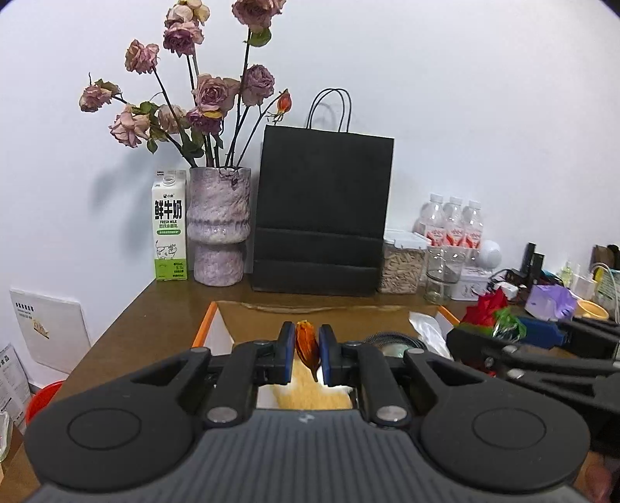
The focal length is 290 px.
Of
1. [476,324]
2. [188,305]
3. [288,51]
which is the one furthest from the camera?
[288,51]

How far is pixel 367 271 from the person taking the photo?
580 millimetres

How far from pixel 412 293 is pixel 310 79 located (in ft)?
1.76

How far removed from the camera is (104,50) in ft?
1.55

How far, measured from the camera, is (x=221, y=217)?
0.52m

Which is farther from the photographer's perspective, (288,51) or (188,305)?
(288,51)

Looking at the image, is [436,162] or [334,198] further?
[436,162]

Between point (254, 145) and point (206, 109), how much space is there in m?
0.22

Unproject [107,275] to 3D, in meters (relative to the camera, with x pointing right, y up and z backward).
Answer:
(-0.554, -0.047, -0.664)

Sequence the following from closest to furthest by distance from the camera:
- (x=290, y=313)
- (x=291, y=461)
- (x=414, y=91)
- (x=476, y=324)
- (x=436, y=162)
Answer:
1. (x=291, y=461)
2. (x=476, y=324)
3. (x=290, y=313)
4. (x=414, y=91)
5. (x=436, y=162)

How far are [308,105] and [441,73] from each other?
0.36 metres

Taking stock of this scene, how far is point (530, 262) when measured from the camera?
71.4cm

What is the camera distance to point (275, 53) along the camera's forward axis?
536 mm

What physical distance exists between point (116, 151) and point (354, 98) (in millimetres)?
594

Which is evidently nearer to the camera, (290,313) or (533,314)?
(290,313)

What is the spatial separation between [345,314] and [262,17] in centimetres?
43.1

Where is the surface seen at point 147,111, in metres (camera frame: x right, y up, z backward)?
(-0.285, 0.263, -0.408)

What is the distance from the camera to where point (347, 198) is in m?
0.54

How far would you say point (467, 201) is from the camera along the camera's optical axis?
2.200 feet

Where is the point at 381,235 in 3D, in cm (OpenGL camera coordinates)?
(14.5, 4.7, -56.0)

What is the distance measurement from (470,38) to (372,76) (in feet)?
1.16

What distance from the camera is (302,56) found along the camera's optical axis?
542 millimetres

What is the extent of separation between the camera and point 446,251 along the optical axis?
0.63 meters
